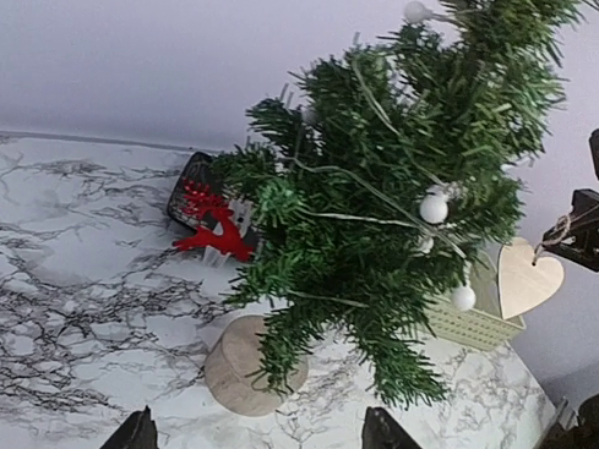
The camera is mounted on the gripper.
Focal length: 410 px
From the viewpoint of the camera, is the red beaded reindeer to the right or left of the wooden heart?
left

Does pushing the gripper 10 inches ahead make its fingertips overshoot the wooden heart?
yep

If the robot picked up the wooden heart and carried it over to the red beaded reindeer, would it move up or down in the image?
up

